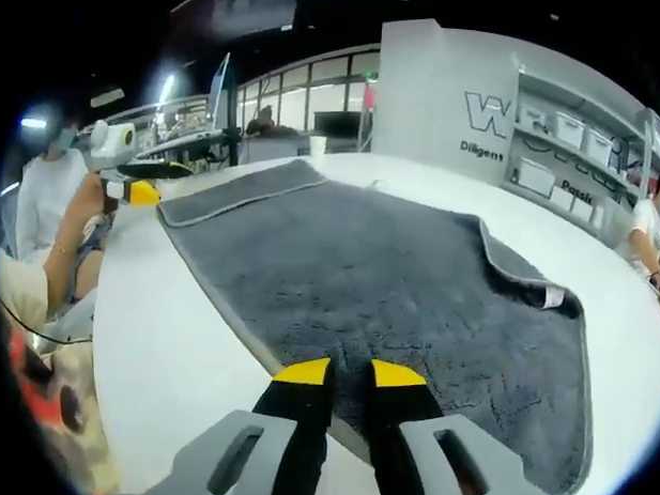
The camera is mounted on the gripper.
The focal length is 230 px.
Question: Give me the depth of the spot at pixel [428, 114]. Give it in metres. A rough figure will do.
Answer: 2.15 metres, roughly.

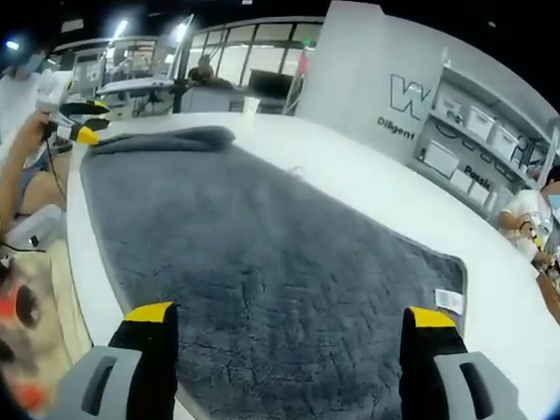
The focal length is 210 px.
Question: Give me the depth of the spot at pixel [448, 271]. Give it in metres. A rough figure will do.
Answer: 0.23 metres, roughly.

